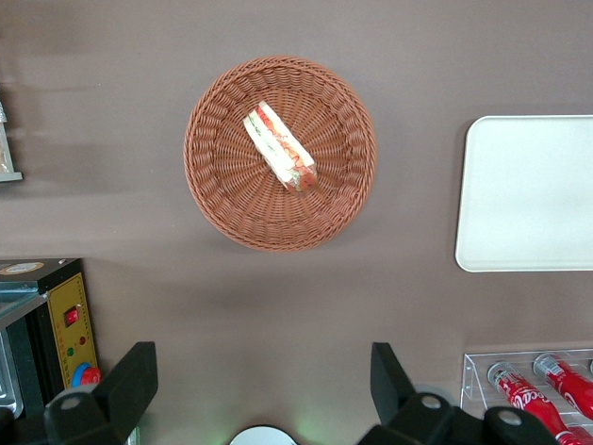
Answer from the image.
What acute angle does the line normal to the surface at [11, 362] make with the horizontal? 87°
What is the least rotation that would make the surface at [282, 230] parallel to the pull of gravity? 46°
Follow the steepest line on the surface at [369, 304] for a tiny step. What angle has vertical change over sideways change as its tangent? 0°
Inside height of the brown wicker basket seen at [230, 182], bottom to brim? 4 centimeters
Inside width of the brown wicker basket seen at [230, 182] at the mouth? 27 centimeters
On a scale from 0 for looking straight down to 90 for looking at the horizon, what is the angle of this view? 12°
